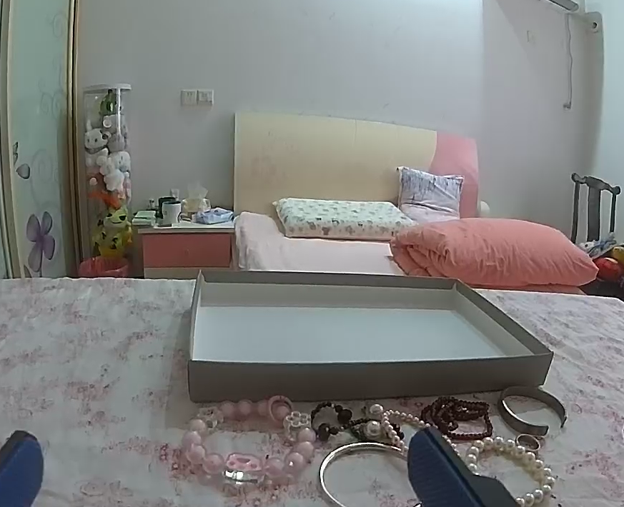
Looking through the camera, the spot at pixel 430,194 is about 7.9 ft away.
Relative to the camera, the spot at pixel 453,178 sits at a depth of 8.2 ft.
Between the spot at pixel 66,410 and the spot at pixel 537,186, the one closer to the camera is the spot at pixel 66,410.
